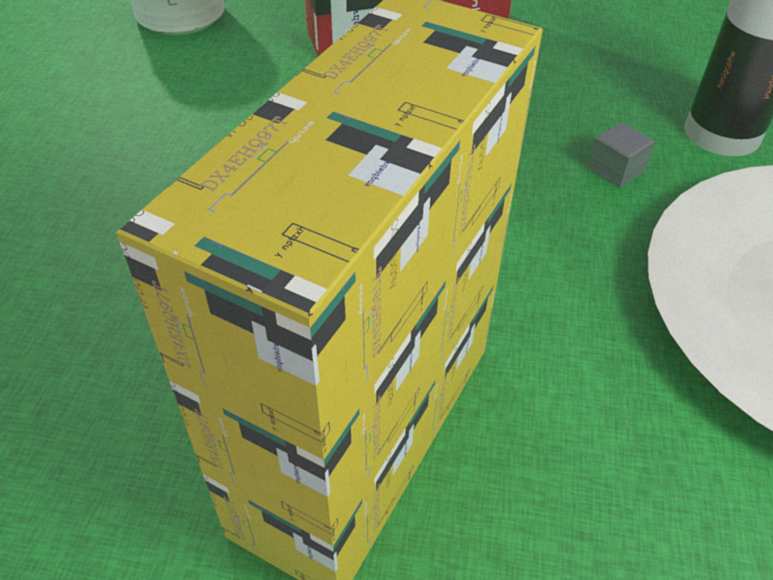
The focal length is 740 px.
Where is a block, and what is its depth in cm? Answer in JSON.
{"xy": [620, 155], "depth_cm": 50.6}
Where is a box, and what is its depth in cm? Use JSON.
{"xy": [338, 275], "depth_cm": 19.1}
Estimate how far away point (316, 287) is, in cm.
18.9
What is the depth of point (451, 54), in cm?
26.3
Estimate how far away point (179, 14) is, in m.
0.636
